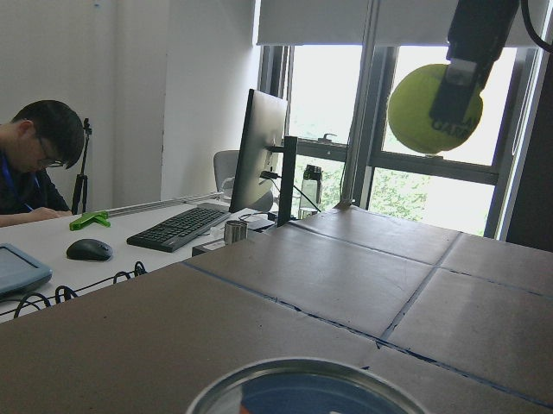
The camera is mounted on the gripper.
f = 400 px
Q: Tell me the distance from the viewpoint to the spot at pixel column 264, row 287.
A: It's about 69.6 cm away.
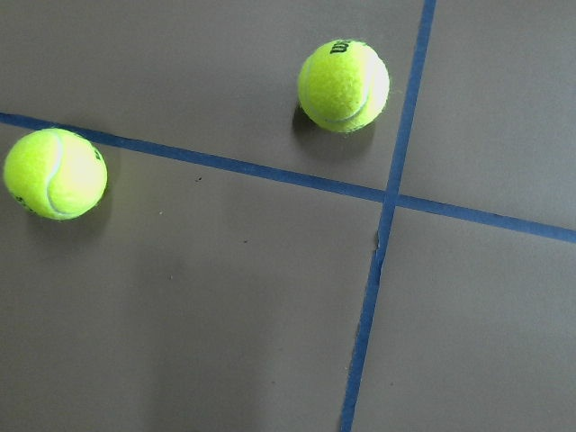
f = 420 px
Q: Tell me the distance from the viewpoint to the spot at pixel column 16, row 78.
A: It's about 35.6 cm away.
